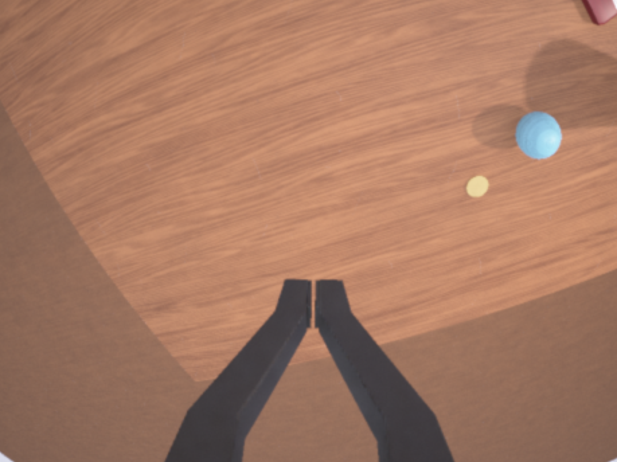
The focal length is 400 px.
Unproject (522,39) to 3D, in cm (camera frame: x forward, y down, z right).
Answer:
(26.5, -15.4, 17.1)

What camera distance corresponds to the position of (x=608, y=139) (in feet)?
1.006

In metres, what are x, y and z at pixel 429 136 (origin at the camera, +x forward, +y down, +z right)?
(0.315, -0.078, 0.100)

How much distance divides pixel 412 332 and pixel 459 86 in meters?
0.279

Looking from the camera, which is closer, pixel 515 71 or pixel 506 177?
pixel 515 71

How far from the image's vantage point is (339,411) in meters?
1.957

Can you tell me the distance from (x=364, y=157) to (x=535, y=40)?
7.00 inches

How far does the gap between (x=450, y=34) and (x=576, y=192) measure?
20.9 cm

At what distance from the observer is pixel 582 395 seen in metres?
2.039

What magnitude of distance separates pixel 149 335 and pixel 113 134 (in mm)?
1524

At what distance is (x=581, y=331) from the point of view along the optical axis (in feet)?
5.461

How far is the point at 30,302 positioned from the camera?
1.553 meters

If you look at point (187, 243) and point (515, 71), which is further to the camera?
point (187, 243)

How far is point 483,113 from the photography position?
30.2 cm

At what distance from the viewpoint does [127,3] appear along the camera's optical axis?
0.825ft

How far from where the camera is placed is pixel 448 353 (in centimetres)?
170.2

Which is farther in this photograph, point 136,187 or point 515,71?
point 136,187

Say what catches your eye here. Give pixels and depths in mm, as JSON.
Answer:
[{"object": "ball", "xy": [538, 134], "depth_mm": 273}, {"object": "plug", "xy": [600, 6], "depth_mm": 230}, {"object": "coin", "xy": [477, 186], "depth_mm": 337}]
